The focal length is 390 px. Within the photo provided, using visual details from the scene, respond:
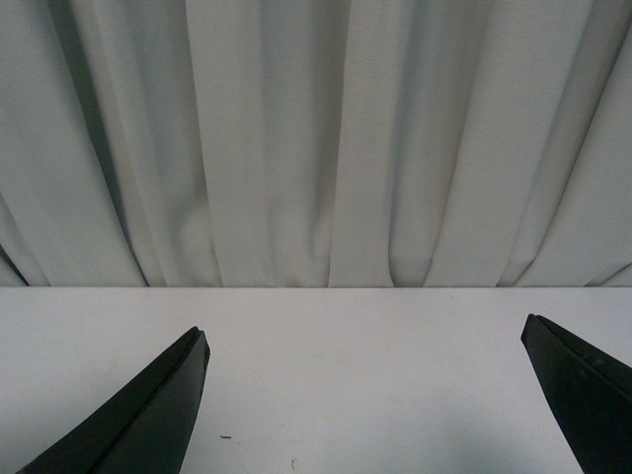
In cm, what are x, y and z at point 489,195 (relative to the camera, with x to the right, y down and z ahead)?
(18.9, -5.1, 42.9)

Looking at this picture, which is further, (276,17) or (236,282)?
(236,282)

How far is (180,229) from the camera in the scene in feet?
1.626

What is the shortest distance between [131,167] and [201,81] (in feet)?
0.430

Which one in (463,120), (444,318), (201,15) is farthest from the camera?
(444,318)

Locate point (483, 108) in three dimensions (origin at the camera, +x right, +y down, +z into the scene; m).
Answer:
(0.160, -0.128, 0.375)

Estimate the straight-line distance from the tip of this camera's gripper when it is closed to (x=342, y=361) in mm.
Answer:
357

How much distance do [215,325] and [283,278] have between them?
0.355ft

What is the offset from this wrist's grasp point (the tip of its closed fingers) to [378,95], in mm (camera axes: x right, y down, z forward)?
(51, -161, 271)

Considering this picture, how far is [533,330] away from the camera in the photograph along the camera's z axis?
0.315 feet

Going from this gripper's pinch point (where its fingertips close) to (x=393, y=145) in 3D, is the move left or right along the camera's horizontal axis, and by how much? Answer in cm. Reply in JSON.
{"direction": "right", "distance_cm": 7.1}

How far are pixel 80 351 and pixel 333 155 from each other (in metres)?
0.371

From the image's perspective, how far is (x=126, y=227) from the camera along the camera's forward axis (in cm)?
50.8

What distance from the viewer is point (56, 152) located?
422 mm

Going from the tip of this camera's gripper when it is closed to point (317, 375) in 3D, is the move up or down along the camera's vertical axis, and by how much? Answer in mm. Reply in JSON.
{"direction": "down", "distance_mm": 122}

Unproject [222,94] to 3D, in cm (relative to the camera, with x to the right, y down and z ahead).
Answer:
(-9.0, -14.2, 37.7)

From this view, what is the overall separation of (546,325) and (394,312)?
42.5 centimetres

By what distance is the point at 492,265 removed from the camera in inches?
19.74

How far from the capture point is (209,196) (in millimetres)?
448

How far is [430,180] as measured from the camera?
44.5cm

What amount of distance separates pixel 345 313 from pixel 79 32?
0.418m

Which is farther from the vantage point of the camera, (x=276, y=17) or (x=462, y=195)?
(x=462, y=195)

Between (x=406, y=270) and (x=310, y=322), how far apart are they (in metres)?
0.146

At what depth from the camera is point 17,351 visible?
1.504 feet

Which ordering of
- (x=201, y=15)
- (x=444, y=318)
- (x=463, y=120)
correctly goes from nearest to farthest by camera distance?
1. (x=201, y=15)
2. (x=463, y=120)
3. (x=444, y=318)

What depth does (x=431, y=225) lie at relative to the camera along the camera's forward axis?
0.480m
